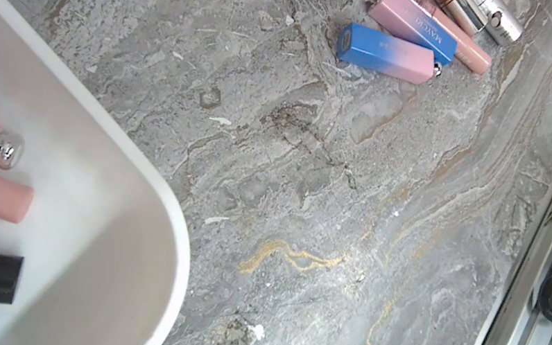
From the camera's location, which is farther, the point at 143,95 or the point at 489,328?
the point at 489,328

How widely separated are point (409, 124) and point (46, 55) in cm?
23.3

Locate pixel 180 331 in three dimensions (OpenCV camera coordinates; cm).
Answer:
(-4.8, 7.9, 26.4)

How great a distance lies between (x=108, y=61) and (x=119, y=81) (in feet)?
0.037

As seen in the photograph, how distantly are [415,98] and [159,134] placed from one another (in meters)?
0.184

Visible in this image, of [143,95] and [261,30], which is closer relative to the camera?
[143,95]

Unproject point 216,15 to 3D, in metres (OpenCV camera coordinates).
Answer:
(-0.034, -0.089, 0.288)

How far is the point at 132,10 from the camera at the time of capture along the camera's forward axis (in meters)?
0.272

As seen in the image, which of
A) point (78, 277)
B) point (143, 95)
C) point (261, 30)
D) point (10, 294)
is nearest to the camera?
point (10, 294)

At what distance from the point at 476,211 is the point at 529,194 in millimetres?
65

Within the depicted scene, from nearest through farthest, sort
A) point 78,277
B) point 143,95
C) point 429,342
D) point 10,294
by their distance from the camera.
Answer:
point 10,294 → point 78,277 → point 143,95 → point 429,342

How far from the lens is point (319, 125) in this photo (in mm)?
306

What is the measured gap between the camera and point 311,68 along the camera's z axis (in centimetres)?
30.9

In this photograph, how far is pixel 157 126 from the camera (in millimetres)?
270

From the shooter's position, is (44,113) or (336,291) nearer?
(44,113)

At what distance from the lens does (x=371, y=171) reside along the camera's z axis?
1.040ft

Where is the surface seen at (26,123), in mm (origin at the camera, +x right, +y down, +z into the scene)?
(-118, -23, 246)

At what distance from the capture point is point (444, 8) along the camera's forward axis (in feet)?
1.147

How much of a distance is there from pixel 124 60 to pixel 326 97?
0.407 feet

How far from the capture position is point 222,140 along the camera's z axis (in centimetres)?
28.2

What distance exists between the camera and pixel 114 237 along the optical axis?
24.8 centimetres

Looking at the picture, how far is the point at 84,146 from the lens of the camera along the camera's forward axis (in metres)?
0.232

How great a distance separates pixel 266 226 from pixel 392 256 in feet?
0.306
